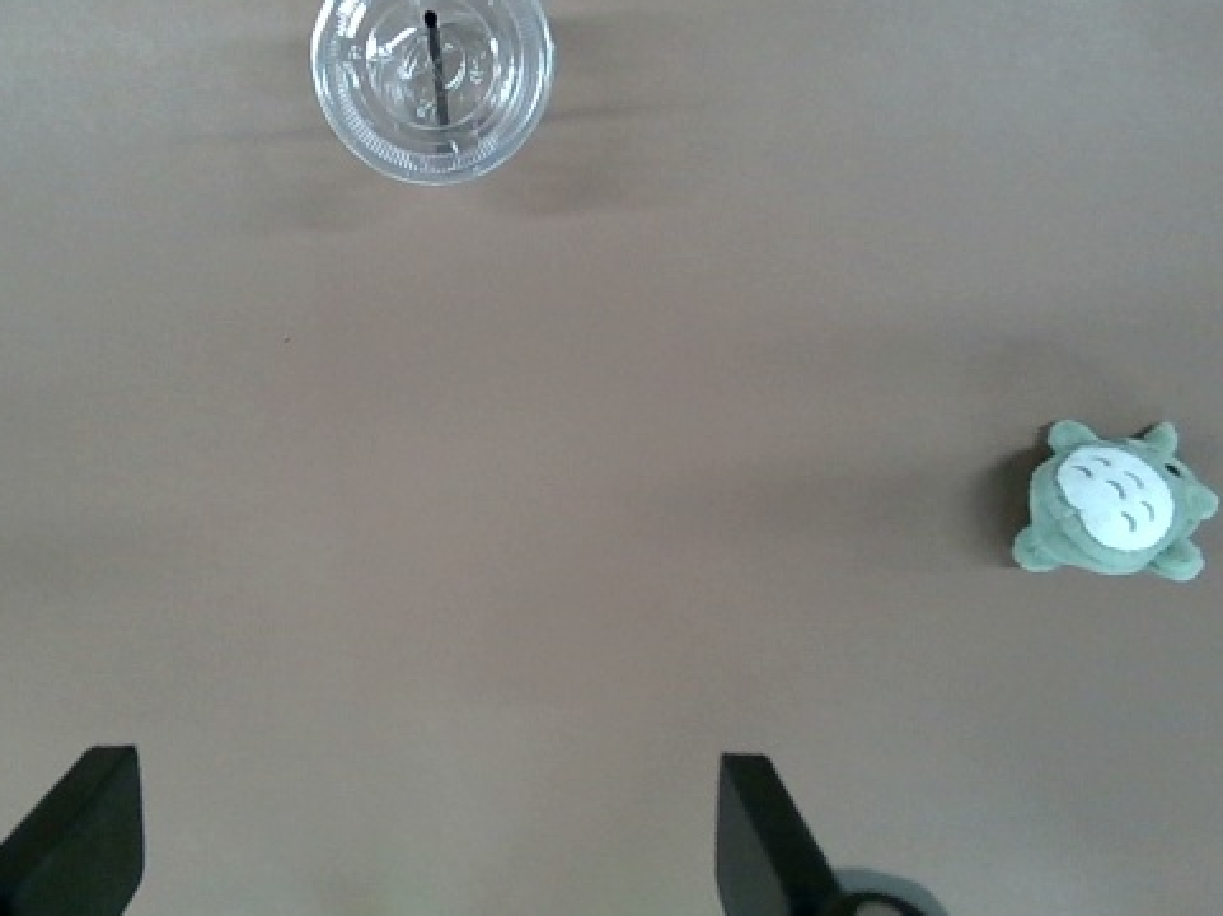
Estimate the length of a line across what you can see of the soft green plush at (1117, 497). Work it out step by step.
Real span ~ 10.5 cm
Opposite edges: (1031, 493), (1216, 503)
Span in the image = sqrt((1216 - 1031)**2 + (503 - 493)**2) = 185 px
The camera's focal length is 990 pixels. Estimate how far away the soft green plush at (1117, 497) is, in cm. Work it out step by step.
Distance = focal length * real span / span in the image = 990 * 10.5 / 185 = 56.2 cm
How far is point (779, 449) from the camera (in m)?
0.59
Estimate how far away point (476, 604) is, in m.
0.62
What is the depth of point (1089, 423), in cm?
58.8
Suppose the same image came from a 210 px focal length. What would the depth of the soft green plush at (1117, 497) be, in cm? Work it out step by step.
Distance = focal length * real span / span in the image = 210 * 10.5 / 185 = 11.9 cm
